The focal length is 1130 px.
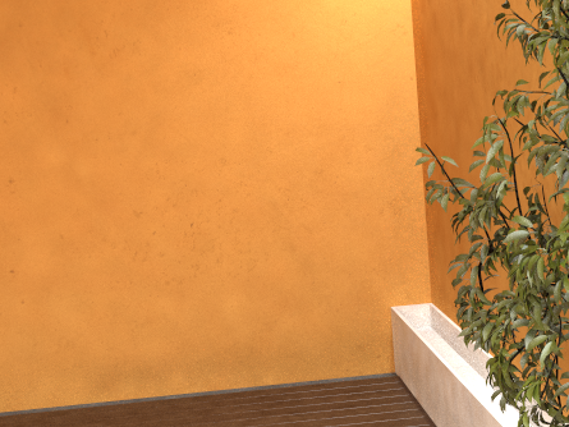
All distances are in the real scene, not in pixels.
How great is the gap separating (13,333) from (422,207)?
2514 millimetres

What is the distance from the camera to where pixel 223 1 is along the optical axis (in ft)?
21.4

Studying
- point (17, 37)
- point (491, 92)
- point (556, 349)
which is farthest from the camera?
point (17, 37)

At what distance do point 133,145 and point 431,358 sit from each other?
2131 mm

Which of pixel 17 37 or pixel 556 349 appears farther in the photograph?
pixel 17 37

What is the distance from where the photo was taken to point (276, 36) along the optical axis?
656 cm

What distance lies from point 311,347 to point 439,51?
1.95m

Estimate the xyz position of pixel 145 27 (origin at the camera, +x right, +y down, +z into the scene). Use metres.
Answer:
(-0.80, -1.07, 6.49)

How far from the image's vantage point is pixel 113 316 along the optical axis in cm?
666

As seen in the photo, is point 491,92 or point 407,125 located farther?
point 407,125

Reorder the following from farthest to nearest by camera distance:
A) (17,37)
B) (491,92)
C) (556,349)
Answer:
(17,37) → (491,92) → (556,349)

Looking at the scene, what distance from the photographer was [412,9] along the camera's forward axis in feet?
21.6

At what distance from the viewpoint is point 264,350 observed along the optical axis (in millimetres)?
6774

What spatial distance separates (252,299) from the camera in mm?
6732

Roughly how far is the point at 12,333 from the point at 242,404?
1418 millimetres

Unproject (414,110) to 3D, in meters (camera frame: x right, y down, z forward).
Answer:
(0.77, -0.61, 6.69)

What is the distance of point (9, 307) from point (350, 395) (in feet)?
6.68

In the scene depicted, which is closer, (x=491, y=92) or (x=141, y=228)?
(x=491, y=92)

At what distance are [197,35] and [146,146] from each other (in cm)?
71

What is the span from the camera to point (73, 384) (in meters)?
6.69

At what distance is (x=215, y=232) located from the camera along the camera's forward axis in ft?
21.9

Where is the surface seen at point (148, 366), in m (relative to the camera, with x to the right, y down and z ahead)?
(-0.80, 0.90, 6.72)

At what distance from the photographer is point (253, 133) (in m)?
6.62
